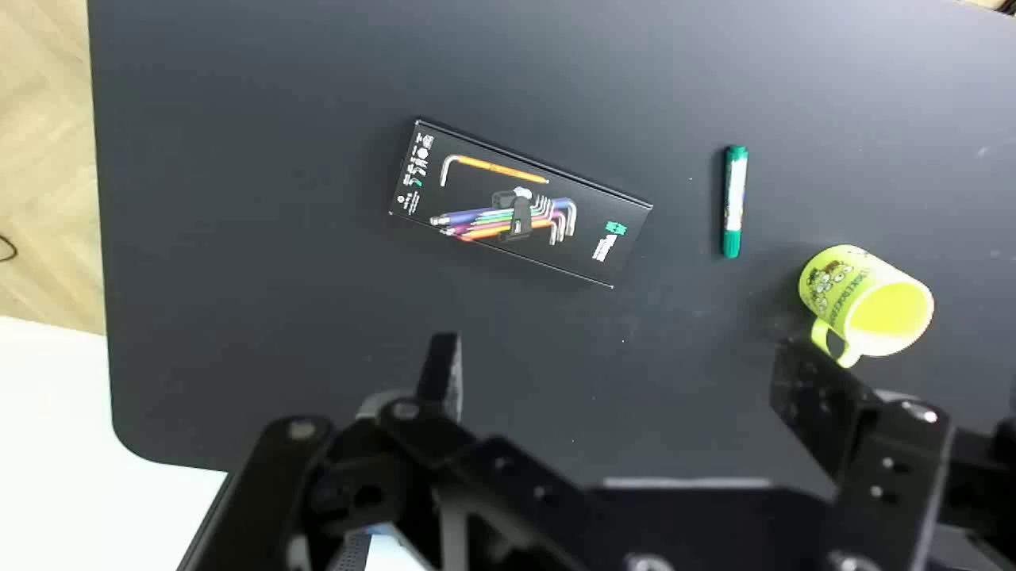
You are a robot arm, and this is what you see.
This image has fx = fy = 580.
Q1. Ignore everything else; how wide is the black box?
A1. 94 mm

